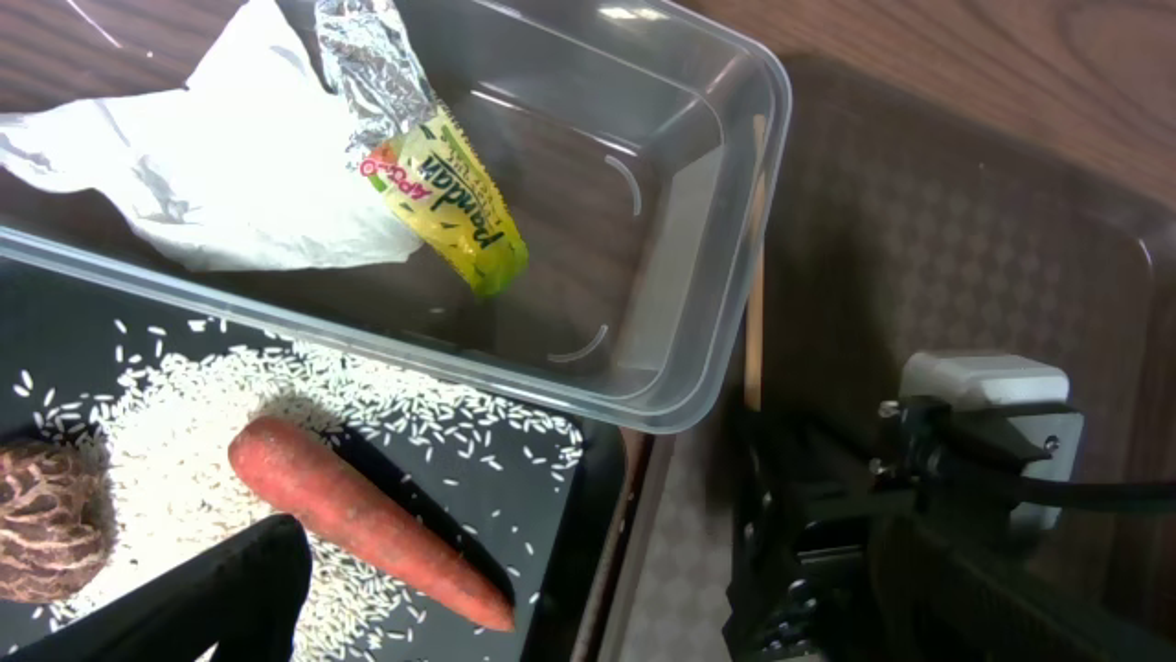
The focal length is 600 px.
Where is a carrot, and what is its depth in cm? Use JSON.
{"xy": [296, 475], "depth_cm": 22.0}
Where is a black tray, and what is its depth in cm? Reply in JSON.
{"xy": [59, 311], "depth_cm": 22.9}
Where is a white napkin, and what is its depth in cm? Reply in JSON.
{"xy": [214, 157], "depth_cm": 23.2}
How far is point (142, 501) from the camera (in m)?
0.230
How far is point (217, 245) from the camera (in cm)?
22.6
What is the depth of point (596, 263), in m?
0.281
